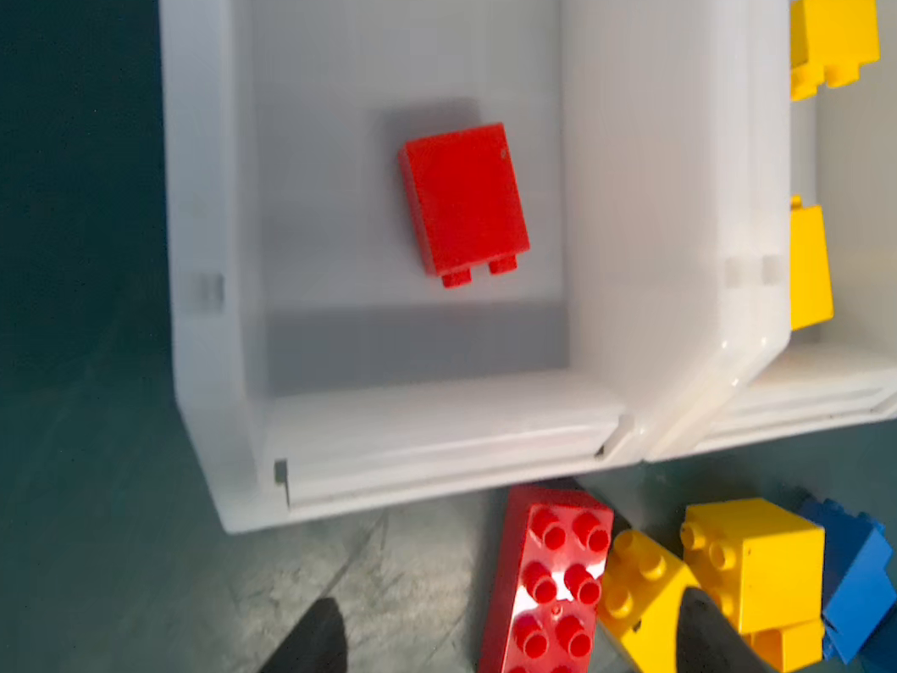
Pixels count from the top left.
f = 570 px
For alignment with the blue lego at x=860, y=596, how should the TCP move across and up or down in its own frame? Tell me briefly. Go 142 mm to the right and 119 mm down.
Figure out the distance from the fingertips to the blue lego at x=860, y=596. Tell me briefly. I'd put it at 204 mm.
